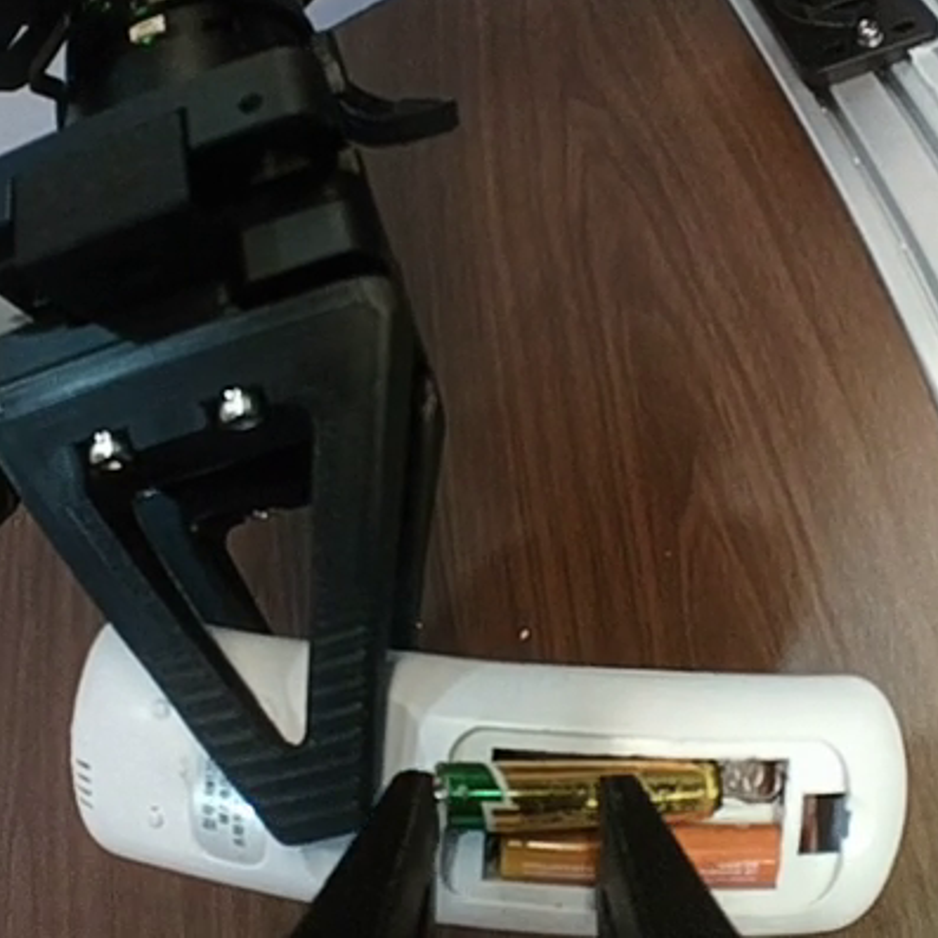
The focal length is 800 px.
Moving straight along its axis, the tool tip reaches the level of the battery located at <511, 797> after 0.5 centimetres.
